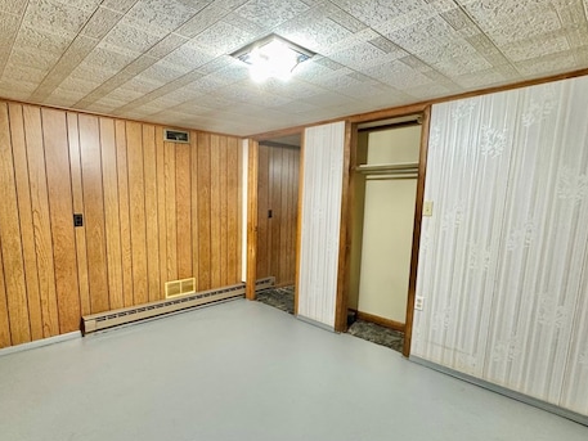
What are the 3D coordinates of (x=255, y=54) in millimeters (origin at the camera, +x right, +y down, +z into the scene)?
(-233, -897, 1887)

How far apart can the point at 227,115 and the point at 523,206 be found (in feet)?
8.19

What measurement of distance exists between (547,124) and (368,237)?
1910 mm

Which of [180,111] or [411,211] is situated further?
[411,211]

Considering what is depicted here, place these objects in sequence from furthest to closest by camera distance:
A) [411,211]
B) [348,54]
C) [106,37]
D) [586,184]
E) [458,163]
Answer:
[411,211] > [458,163] > [586,184] > [348,54] > [106,37]

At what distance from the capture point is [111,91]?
2455mm

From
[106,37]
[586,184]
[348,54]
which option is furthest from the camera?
[586,184]

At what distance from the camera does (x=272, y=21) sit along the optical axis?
159 cm

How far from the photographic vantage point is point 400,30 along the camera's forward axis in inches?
68.3

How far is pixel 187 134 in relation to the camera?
3855mm

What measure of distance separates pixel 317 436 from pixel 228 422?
0.55 m

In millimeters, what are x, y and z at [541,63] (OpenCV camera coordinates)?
(1372, -875, 2212)

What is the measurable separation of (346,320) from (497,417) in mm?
1603

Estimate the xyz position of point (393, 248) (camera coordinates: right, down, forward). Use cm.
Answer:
(105, 34, 384)

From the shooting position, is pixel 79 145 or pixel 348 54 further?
pixel 79 145

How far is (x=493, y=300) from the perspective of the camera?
266 cm

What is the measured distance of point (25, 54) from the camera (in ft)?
5.79

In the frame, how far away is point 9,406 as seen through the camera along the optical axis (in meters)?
1.86

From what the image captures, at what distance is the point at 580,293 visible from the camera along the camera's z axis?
236 centimetres

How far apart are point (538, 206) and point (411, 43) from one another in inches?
57.7

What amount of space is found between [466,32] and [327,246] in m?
2.25

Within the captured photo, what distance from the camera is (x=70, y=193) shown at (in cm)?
292

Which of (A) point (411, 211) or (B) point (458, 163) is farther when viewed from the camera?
(A) point (411, 211)
